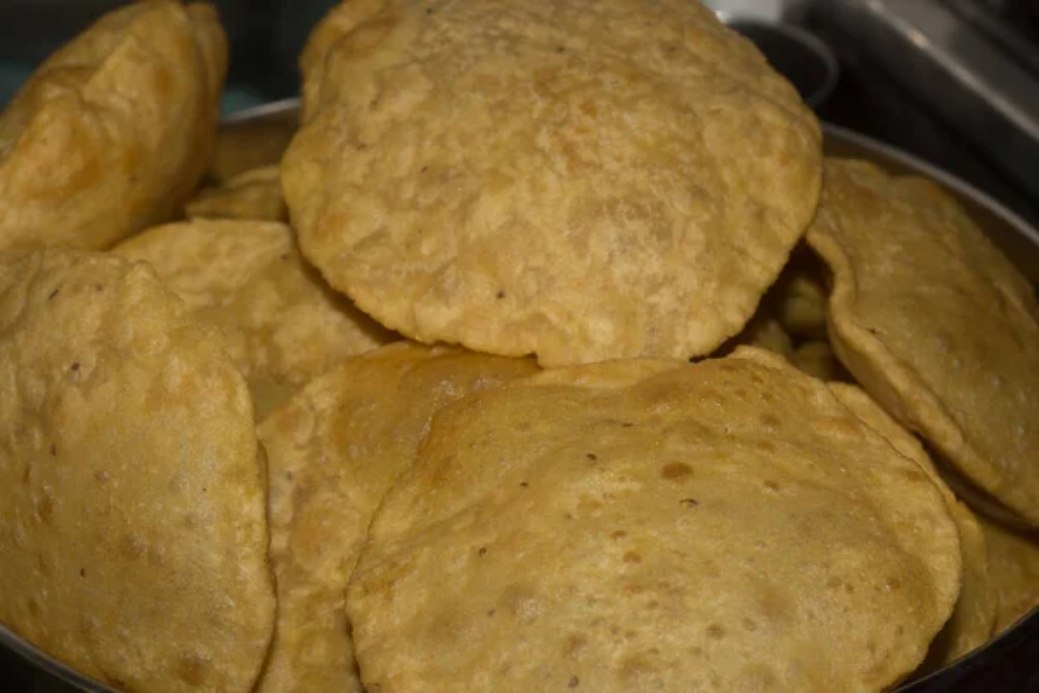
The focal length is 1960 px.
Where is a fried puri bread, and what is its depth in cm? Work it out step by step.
Pixel: (257, 302)
Endpoints: (149, 229), (343, 357)
Size in pixels = sqrt((343 - 149)**2 + (357 - 229)**2) = 232 px
Actual size ~ 5.3 cm
Distance from the camera = focal length * actual size / size in pixels = 1960 * 5.3 / 232 = 44.8 cm
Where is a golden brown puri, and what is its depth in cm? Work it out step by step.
Pixel: (972, 543)
Endpoints: (854, 387), (982, 643)
Size in pixels = sqrt((982 - 854)**2 + (643 - 387)**2) = 286 px
Actual size ~ 6.0 cm
Distance from the camera = focal length * actual size / size in pixels = 1960 * 6.0 / 286 = 41.1 cm
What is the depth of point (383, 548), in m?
0.382
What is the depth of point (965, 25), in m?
0.632
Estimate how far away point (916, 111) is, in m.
0.629
